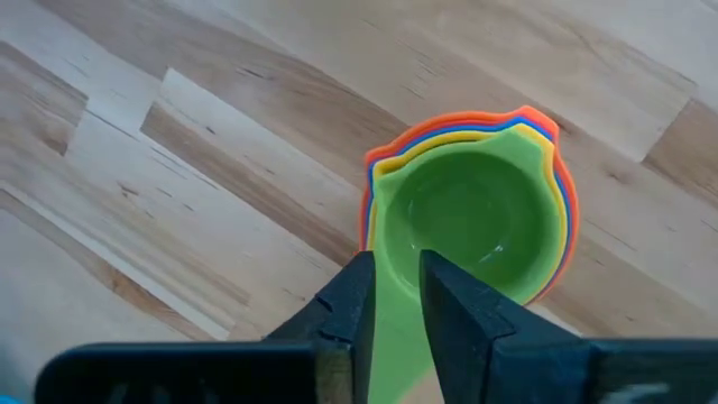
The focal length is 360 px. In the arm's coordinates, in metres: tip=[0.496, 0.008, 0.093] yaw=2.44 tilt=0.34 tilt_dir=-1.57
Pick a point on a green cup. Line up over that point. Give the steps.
Green cup: at (467, 207)
Where the gripper would land: (415, 236)
Offset right in the picture ~ 0.021 m
Offset up in the picture ~ 0.012 m
Picture right, in the arm's axes = (cos(yaw), sin(yaw)) = (cos(2.44), sin(2.44)) = (-0.764, 0.645)
Picture up, in the arm's axes = (-sin(yaw), cos(yaw)) = (-0.645, -0.764)
Move = offset right * picture right + offset up * picture up = 0.021 * (-0.764, 0.645) + 0.012 * (-0.645, -0.764) = (-0.024, 0.004) m
Goal = tip + move = (0.496, 0.008) + (-0.024, 0.004) = (0.472, 0.012) m
Length of the move = sqrt((-0.024)**2 + 0.004**2) = 0.024 m
Already lined up (within 0.02 m)? 0.024 >= 0.02, so no
